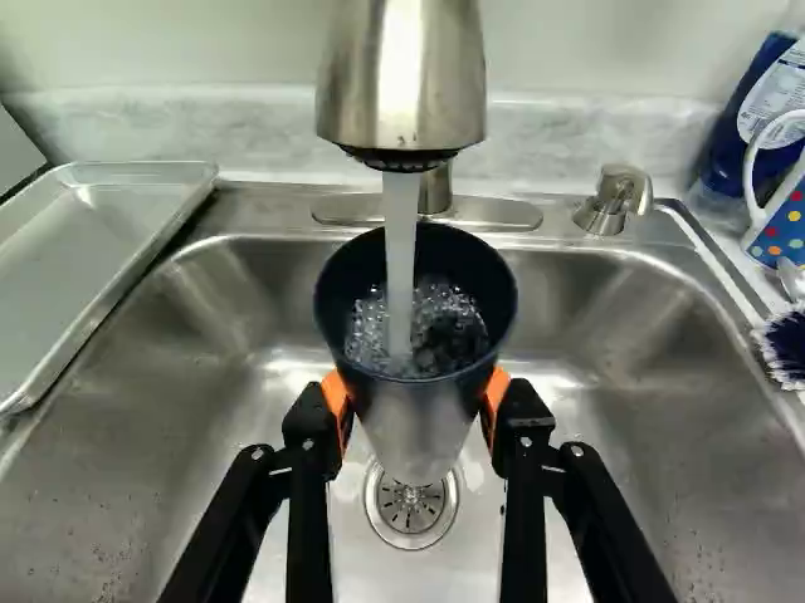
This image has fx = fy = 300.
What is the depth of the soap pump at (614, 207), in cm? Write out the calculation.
Real size ≈ 7.0 cm
Opposite edges: (598, 234), (638, 169)
Size in the image = √((638 - 598)² + (234 - 169)²) = 76 px
Distance from the camera = focal length × real size / size in the image = 300 × 7.0 / 76 = 27.6 cm
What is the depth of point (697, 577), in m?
0.245
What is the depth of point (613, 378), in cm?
38.0
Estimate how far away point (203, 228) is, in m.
0.328
